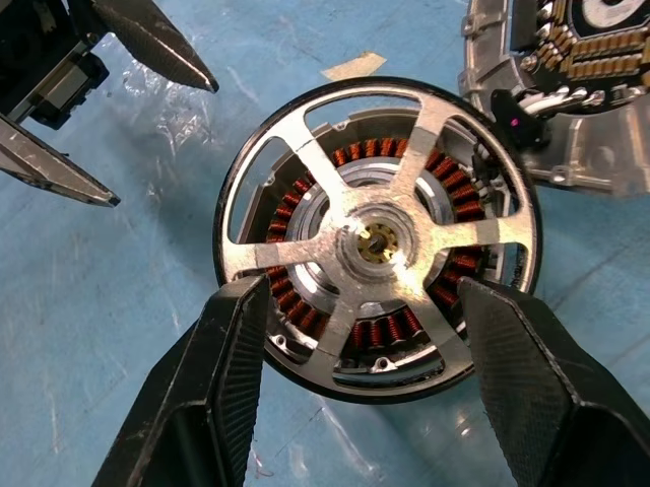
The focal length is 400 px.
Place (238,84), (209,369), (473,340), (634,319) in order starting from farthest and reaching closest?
1. (238,84)
2. (634,319)
3. (473,340)
4. (209,369)

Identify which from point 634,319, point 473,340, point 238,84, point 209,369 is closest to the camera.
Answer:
point 209,369

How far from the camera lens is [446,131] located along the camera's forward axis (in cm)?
11.2

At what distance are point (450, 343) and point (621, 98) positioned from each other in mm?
69

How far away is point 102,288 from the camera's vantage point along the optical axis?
0.726 ft

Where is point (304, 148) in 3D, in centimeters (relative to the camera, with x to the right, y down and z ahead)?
(-0.4, -2.5, 10.2)

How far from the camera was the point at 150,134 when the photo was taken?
266 mm

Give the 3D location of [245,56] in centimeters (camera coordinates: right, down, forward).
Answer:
(-4.8, -12.2, 25.6)

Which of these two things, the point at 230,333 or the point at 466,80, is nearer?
the point at 230,333

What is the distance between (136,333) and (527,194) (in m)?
0.180

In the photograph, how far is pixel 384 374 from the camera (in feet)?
0.359

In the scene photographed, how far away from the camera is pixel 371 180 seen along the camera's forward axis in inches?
4.50

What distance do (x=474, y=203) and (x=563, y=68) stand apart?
1.56 inches

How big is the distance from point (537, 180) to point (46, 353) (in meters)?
0.249

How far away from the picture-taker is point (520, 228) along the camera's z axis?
4.08 inches

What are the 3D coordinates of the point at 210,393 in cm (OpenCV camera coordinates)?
(-1.7, 2.2, 6.1)

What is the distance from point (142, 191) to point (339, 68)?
13.7 centimetres

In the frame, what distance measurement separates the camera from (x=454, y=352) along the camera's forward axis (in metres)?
0.104

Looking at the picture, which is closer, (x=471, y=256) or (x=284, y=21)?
(x=471, y=256)

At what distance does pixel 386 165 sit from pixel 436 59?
0.343 feet

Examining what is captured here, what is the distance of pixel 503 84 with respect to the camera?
4.51 inches

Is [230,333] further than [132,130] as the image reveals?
No

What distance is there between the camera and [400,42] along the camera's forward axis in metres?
0.202
